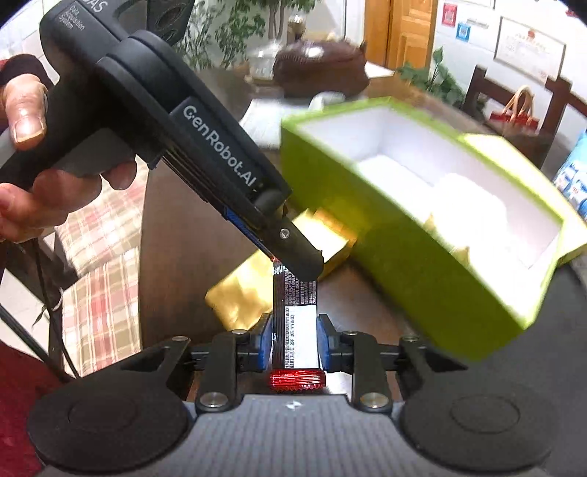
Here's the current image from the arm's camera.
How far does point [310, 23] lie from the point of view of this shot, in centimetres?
173.8
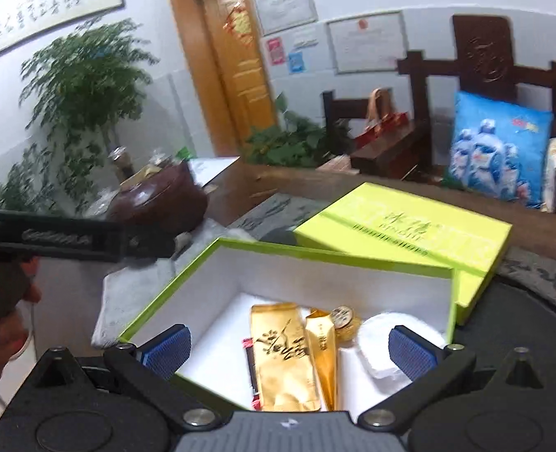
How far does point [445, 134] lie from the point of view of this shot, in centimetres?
120.6
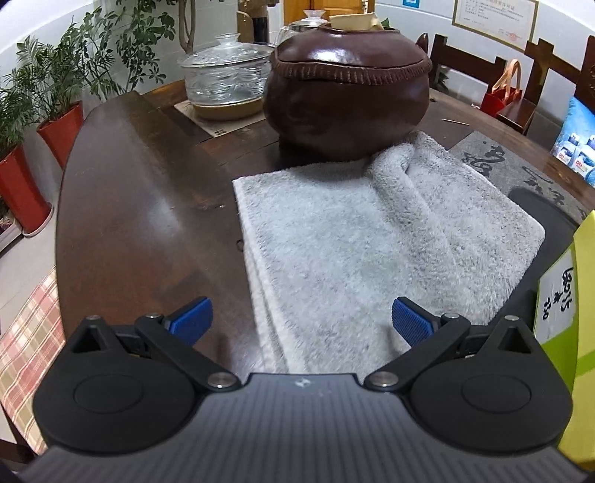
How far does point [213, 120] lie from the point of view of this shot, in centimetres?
39.6
